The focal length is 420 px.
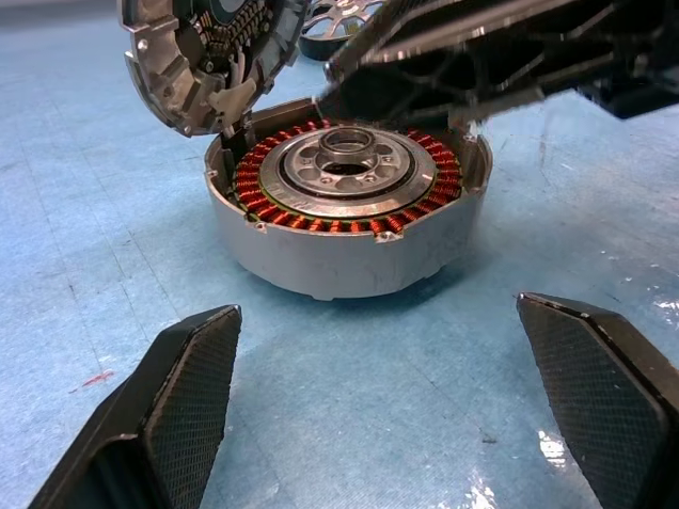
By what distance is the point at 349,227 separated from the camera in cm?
12.1

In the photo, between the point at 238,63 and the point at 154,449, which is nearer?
the point at 154,449

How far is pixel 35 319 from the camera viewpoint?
13.2cm

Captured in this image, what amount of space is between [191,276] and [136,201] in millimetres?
57

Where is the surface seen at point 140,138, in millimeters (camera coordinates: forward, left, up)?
(219, 104, 61)

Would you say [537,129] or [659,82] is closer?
[659,82]

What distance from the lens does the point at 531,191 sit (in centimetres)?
17.8

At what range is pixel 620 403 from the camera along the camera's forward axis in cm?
6.7

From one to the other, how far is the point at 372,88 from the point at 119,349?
102mm

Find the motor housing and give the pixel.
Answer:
(350, 227)

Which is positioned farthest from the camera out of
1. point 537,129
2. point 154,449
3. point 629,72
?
point 537,129

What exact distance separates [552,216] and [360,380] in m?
0.106

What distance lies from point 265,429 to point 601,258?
127 mm

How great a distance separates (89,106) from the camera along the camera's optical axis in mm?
247

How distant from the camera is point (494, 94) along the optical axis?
0.082 m

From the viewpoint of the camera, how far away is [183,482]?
0.230ft

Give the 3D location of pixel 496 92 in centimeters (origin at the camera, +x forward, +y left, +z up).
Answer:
(8.2, -3.1, 3.2)

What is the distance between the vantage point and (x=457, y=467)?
9.9 centimetres
